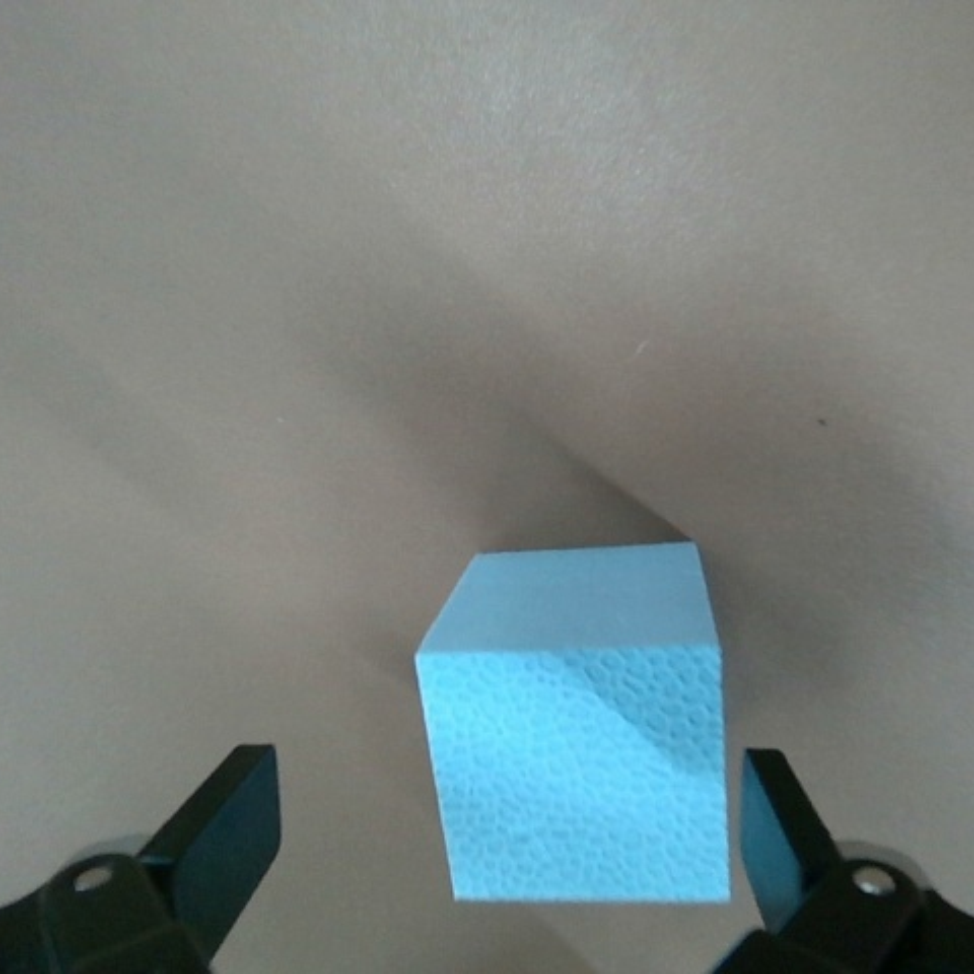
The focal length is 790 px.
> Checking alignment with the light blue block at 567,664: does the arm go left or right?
That's right.
